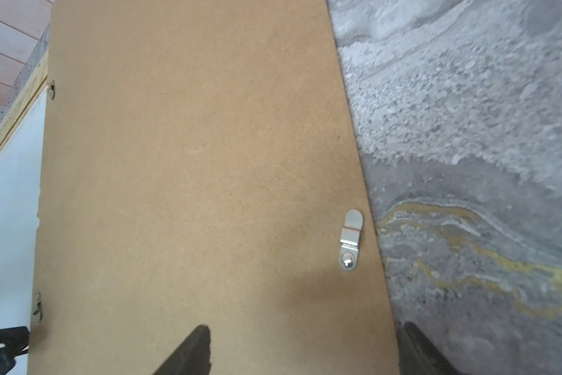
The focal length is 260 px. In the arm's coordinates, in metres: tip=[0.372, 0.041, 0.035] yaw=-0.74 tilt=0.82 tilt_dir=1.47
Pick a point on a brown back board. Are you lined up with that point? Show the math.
Brown back board: at (203, 181)
Where the gripper would land if lowered vertically: (324, 323)
Offset right in the image ≈ -0.074 m
Offset up in the image ≈ 0.064 m
Image right, in the arm's axes = (cos(yaw), sin(yaw)) = (cos(-0.74), sin(-0.74)) = (0.738, -0.674)
Image up, in the arm's axes = (-sin(yaw), cos(yaw)) = (0.674, 0.738)
Move = offset right × image right + offset up × image up = -0.074 × (0.738, -0.674) + 0.064 × (0.674, 0.738) = (-0.011, 0.097) m
Goal = tip + move = (0.372, 0.041) + (-0.011, 0.097) = (0.361, 0.138) m
Length of the move = √((-0.011)² + 0.097²) = 0.098 m
Lined up (within 0.02 m)? 0.098 ≥ 0.02, so no
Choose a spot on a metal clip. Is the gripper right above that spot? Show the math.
Metal clip: at (355, 220)
Where the gripper would land if lowered vertically: (324, 323)
Offset right in the image ≈ 0.015 m
Offset up in the image ≈ 0.041 m
Image right, in the arm's axes = (cos(yaw), sin(yaw)) = (cos(-0.74), sin(-0.74)) = (0.738, -0.674)
Image up, in the arm's axes = (-sin(yaw), cos(yaw)) = (0.674, 0.738)
Move = offset right × image right + offset up × image up = 0.015 × (0.738, -0.674) + 0.041 × (0.674, 0.738) = (0.039, 0.020) m
Goal = tip + move = (0.372, 0.041) + (0.039, 0.020) = (0.411, 0.061) m
Length of the move = √(0.039² + 0.020²) = 0.044 m
Lined up (within 0.02 m)? 0.044 ≥ 0.02, so no
